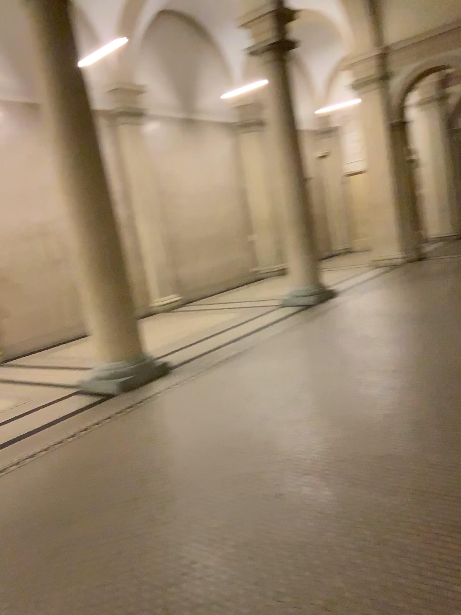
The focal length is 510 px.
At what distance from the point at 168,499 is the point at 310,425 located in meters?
1.15

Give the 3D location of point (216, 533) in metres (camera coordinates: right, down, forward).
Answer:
(-0.06, 1.11, 2.45)

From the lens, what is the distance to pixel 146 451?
360 centimetres

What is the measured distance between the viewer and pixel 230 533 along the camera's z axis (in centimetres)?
243

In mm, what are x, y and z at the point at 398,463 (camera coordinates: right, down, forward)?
(924, 889, 2789)

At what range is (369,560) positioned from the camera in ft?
6.81

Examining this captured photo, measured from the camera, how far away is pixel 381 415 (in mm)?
3465

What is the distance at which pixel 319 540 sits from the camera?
2.25 m

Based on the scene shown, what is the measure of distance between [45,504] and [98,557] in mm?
792

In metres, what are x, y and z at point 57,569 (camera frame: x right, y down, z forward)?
(-0.80, 1.26, 2.39)

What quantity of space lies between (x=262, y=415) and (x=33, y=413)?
2.35m

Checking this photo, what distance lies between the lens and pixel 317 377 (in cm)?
453

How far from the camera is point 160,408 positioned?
4.52 meters

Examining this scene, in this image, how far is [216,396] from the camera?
457cm

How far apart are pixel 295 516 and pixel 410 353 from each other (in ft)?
8.62

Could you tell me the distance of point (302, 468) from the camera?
293 cm
